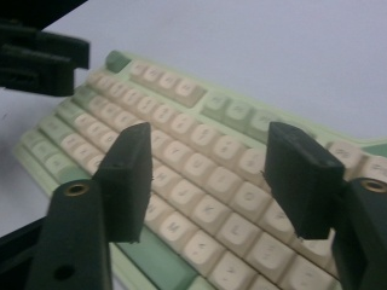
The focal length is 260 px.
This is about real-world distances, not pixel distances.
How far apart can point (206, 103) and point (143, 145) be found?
3.93 inches

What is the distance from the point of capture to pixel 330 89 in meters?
0.22

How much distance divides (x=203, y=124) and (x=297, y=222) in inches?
4.08

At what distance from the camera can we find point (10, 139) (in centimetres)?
26.5

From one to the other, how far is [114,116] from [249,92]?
0.12m

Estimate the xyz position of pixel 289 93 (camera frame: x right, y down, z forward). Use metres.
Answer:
(0.082, -0.044, 0.224)

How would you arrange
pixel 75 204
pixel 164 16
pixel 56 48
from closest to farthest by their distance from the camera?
pixel 75 204 → pixel 56 48 → pixel 164 16

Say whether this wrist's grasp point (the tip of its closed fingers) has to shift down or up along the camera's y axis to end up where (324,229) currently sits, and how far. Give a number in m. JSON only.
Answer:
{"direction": "down", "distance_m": 0.019}

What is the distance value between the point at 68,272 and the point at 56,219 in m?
0.02

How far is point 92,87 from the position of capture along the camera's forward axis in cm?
23.6

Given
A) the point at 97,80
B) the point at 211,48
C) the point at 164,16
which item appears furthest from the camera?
the point at 164,16

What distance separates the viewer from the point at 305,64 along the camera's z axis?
0.787 ft

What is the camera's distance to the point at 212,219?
0.462ft

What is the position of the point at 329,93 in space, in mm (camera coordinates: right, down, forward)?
(111, -42, 214)

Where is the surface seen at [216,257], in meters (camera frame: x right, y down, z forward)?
(0.012, 0.056, 0.130)

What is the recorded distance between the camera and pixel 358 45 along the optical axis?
0.24 meters

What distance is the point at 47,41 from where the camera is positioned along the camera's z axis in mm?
203

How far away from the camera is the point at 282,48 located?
26.0 cm

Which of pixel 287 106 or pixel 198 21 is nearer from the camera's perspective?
pixel 287 106

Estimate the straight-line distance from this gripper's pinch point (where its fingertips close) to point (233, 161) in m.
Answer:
0.05

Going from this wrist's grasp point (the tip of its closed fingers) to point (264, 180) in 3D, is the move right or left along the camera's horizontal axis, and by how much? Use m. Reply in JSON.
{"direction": "right", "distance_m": 0.032}

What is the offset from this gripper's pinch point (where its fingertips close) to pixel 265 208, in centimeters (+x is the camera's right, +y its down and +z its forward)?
(3.0, 2.7, 2.5)

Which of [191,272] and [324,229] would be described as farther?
[191,272]

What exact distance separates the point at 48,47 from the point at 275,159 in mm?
199

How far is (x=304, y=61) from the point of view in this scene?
24.2 cm

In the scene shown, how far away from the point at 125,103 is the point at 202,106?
64 mm

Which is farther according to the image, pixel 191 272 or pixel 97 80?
pixel 97 80
